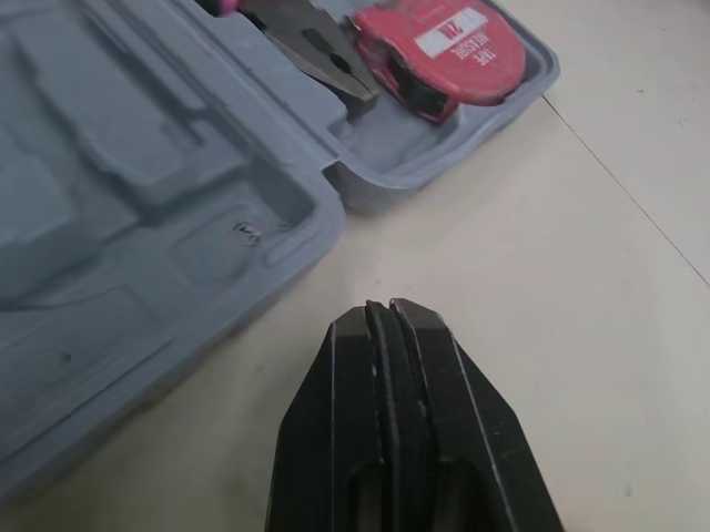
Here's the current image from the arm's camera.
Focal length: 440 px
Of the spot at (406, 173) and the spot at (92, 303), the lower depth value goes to the spot at (92, 303).
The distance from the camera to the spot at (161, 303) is 0.099m.
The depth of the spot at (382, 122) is 0.155m.
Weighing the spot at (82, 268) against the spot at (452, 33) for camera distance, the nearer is the spot at (82, 268).
